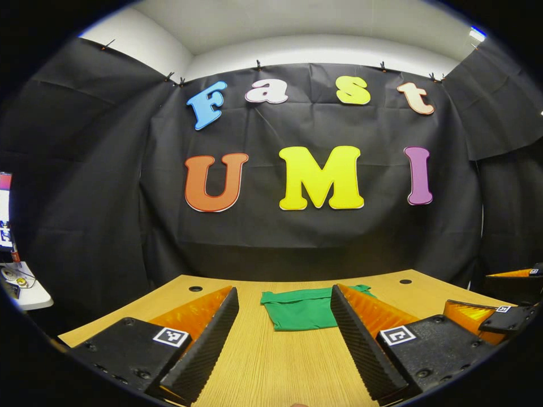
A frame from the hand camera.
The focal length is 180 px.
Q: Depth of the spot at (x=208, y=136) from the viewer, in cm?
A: 82.1 centimeters
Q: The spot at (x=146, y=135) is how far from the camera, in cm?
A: 77.6 centimeters
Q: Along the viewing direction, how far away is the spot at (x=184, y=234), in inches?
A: 30.6 inches
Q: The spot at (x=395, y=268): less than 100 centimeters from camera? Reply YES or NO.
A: YES
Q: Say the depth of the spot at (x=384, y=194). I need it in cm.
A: 69.4 centimeters
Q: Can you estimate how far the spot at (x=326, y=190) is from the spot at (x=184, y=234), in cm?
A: 68.4 centimeters
